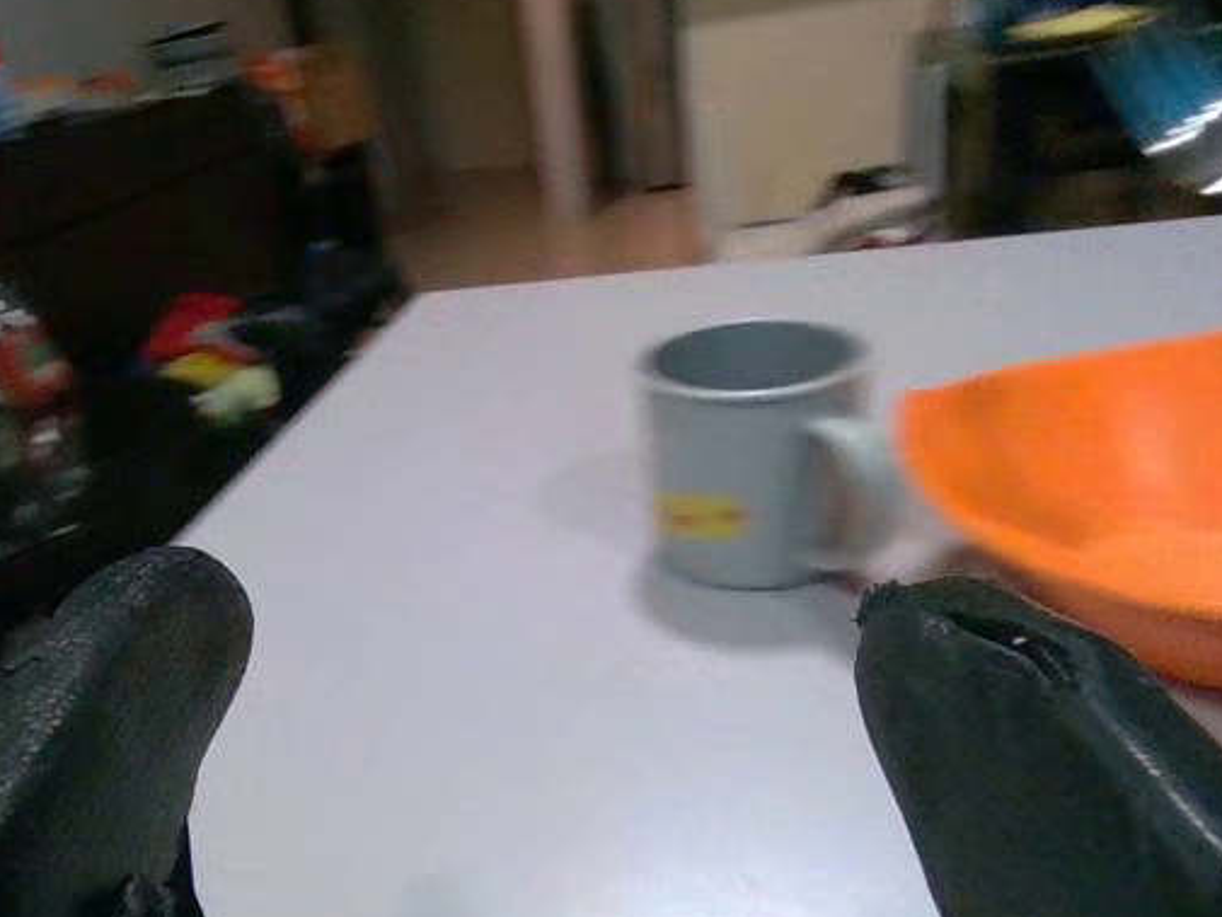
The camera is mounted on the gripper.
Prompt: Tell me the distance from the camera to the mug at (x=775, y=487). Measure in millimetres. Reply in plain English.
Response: The depth at the mug at (x=775, y=487) is 331 millimeters.

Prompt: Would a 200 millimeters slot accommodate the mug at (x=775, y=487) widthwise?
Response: Yep

